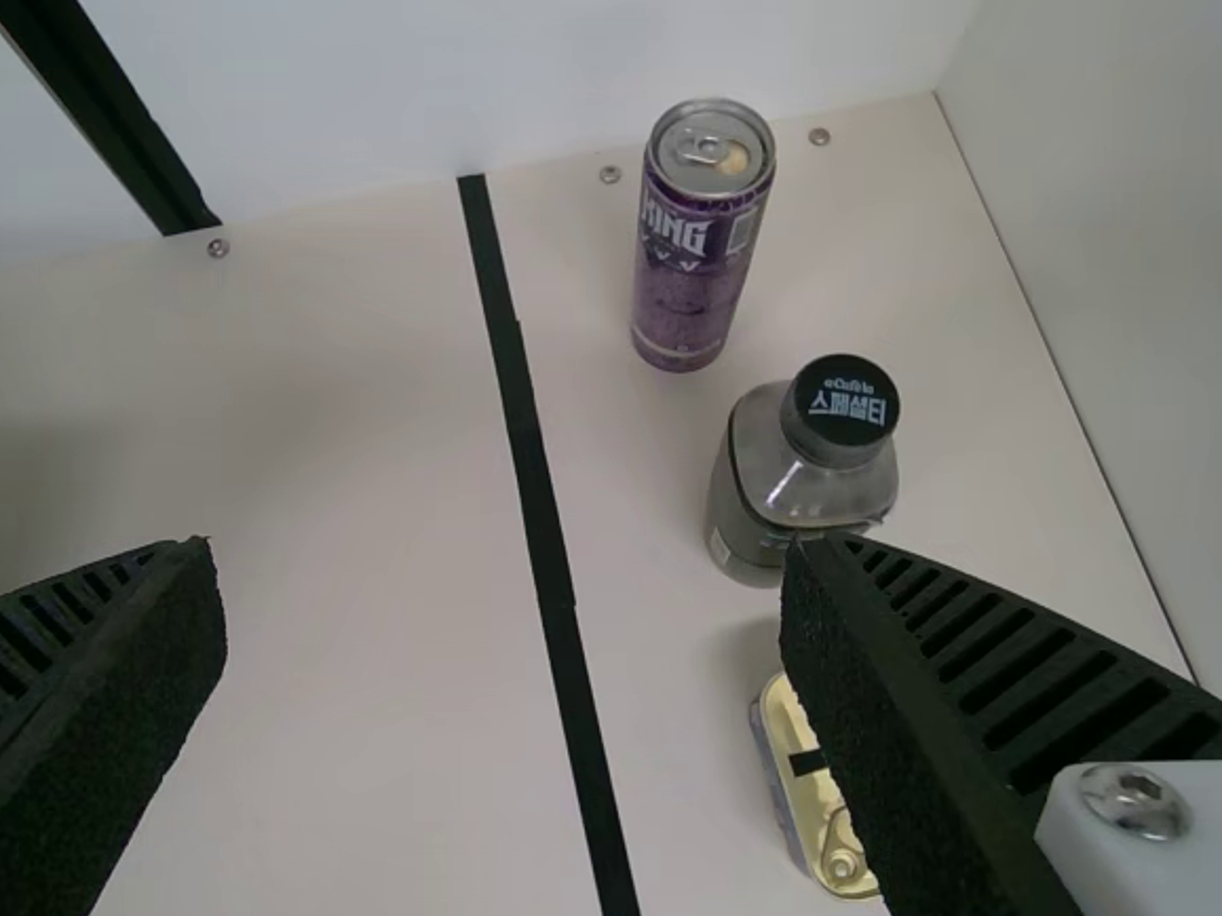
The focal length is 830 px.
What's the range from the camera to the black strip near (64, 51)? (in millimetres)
Estimated at 406 millimetres.
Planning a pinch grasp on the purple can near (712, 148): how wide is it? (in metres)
0.052 metres
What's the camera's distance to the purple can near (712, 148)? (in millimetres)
About 353 millimetres.
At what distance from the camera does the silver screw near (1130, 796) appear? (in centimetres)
The camera is 6.1 centimetres from the silver screw near (1130, 796).
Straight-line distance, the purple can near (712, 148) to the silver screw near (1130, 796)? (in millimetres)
Approximately 341 millimetres.
